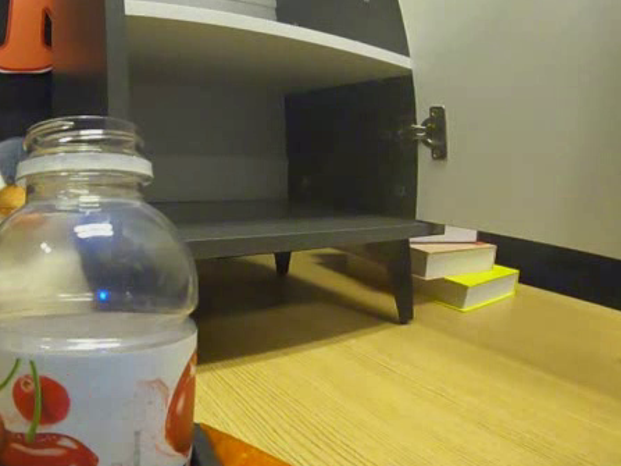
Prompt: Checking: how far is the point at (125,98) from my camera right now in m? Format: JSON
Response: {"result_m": 0.273}

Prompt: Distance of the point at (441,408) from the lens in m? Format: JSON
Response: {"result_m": 0.356}

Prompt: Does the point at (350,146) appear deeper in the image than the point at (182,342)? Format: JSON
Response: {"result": true}

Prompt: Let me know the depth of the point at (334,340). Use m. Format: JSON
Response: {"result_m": 0.479}

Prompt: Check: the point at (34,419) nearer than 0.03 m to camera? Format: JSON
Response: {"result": false}

